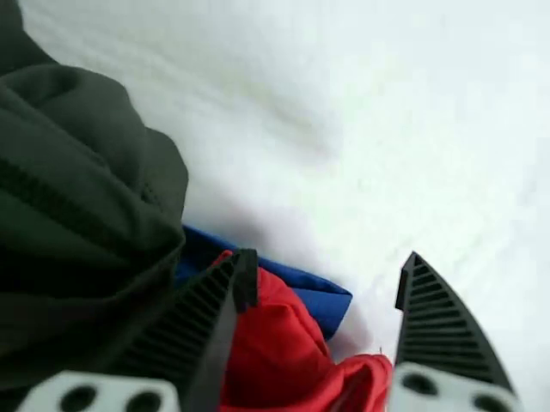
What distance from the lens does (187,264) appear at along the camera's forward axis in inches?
6.08

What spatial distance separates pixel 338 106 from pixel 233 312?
0.08m

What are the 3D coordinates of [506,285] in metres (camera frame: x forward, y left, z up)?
(0.165, -0.098, -0.033)

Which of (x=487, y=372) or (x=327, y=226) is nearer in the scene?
(x=487, y=372)

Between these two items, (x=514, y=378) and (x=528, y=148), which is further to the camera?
(x=514, y=378)

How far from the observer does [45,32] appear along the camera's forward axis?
0.13 meters

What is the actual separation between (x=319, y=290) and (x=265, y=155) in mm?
58

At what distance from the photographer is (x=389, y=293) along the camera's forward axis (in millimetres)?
166

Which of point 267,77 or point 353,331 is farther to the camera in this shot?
point 353,331

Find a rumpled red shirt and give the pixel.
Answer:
[284, 342]

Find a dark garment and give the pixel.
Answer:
[77, 233]

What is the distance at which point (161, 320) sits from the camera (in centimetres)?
9.4

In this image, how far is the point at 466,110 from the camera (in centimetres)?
13.8

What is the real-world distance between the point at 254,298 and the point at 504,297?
0.11 m

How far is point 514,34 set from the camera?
0.13 m

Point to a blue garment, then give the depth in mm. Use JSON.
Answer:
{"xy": [318, 296], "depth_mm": 153}

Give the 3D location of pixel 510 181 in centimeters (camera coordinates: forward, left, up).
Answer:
(14.8, -8.9, 1.0)

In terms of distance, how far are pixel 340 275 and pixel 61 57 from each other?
0.13 meters

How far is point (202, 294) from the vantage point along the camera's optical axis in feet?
0.35

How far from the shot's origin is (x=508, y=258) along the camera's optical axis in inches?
6.29
